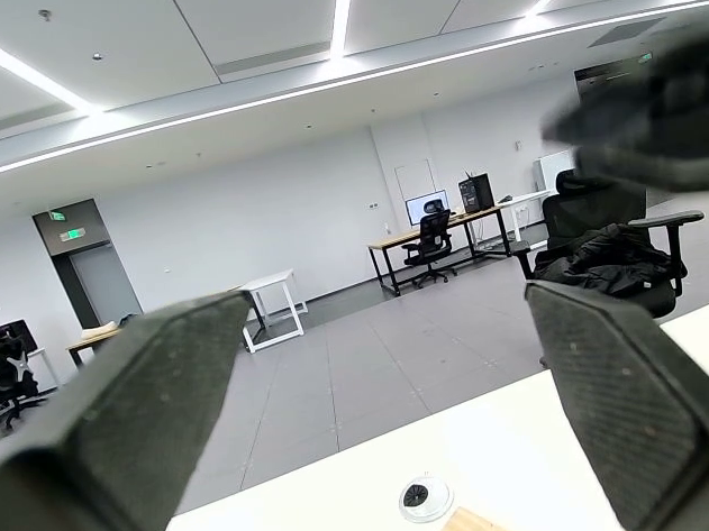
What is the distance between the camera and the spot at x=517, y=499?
~12.2 inches
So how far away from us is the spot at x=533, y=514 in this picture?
~11.4 inches
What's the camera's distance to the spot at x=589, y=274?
~47.9 inches
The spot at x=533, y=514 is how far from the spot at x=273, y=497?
~11.8 inches
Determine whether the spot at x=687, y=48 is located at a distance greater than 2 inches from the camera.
Yes
